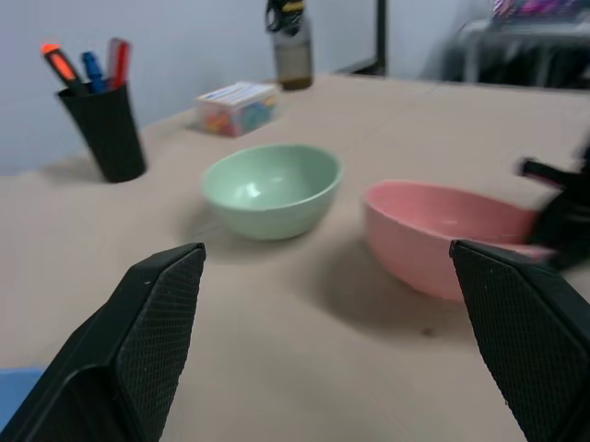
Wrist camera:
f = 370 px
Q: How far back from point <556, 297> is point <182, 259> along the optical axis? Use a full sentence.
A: Behind point <556, 297>, at a greater camera distance, sits point <182, 259>, by 2.1 centimeters.
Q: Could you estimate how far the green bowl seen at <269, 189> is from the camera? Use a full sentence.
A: The camera is separated from the green bowl seen at <269, 189> by 41.9 centimeters.
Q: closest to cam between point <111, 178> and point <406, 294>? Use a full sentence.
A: For point <111, 178> versus point <406, 294>, closer to the camera is point <406, 294>.
